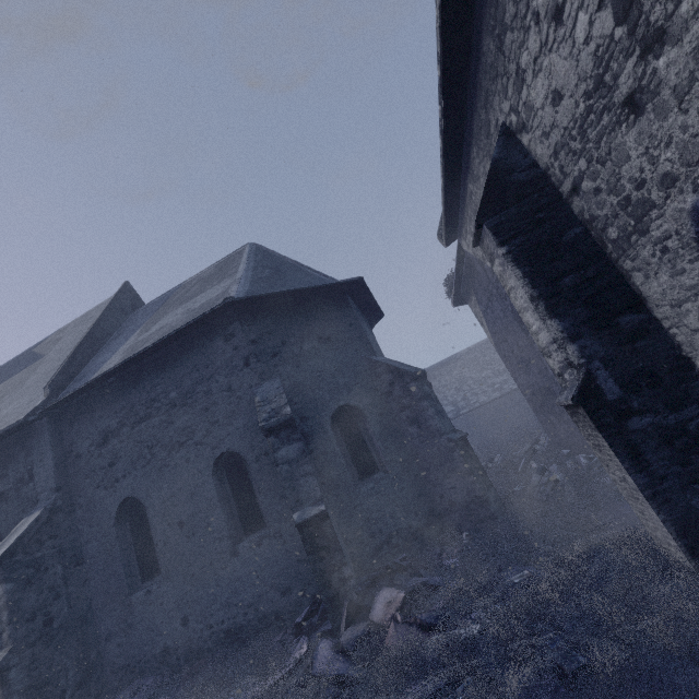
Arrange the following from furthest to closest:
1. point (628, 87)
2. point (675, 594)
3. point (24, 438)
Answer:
point (24, 438)
point (675, 594)
point (628, 87)

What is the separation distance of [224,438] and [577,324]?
7385 millimetres

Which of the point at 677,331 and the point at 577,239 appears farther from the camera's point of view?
the point at 577,239

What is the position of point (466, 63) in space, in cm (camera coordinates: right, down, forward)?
(165, -403, 493)

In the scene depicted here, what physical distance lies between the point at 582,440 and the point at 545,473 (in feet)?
7.09

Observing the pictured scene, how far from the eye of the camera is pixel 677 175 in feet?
9.45

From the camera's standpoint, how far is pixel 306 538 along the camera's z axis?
6168 millimetres

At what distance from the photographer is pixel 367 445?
28.5 feet

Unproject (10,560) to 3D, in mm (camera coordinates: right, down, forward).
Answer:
(-7171, 4469, 7391)

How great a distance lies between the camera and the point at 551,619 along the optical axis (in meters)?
3.74

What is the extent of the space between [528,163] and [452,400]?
3131 cm

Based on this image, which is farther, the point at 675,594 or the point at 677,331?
the point at 677,331

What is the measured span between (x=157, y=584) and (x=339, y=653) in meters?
5.25

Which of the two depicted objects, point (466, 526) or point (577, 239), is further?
point (466, 526)

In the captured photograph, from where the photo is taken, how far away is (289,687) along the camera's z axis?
16.5ft

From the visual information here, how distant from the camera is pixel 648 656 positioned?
278cm

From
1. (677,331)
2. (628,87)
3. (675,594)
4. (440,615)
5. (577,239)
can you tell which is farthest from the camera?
(440,615)

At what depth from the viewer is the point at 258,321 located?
9.02 m

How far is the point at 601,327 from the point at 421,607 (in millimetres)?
4893

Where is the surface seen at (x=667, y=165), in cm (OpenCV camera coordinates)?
(266, -154, 292)

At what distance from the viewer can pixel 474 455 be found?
8.38 meters

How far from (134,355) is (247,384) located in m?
2.98

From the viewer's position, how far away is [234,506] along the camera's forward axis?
8.07m
